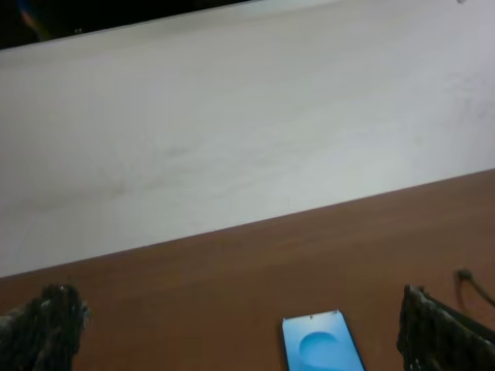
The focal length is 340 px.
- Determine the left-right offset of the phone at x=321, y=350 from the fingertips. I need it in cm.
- 8 centimeters to the right
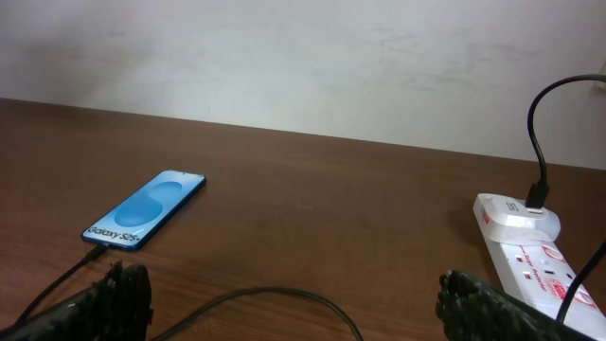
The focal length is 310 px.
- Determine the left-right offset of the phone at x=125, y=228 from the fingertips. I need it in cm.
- 20 centimeters to the left
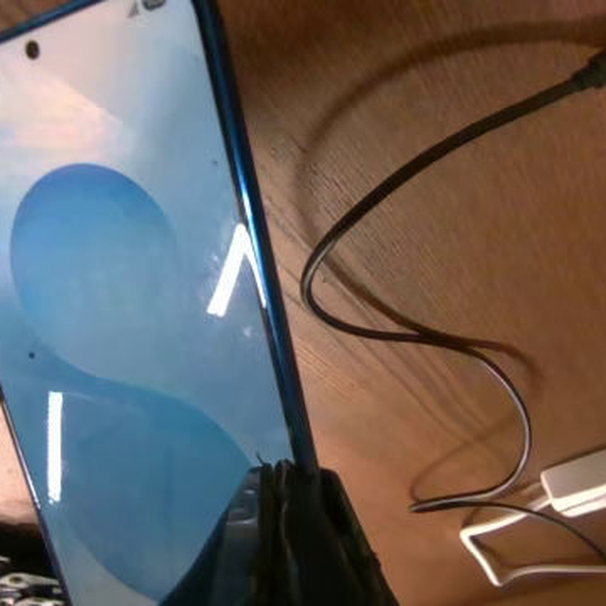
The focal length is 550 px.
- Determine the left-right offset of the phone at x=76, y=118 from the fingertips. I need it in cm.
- 4 centimeters to the left
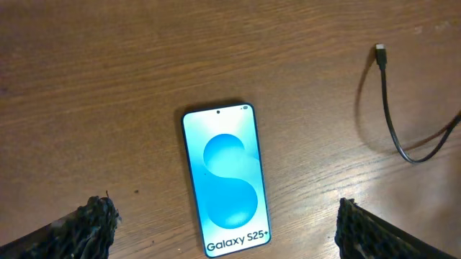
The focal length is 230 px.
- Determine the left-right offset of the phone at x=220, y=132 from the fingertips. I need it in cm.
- 1 centimeter to the left
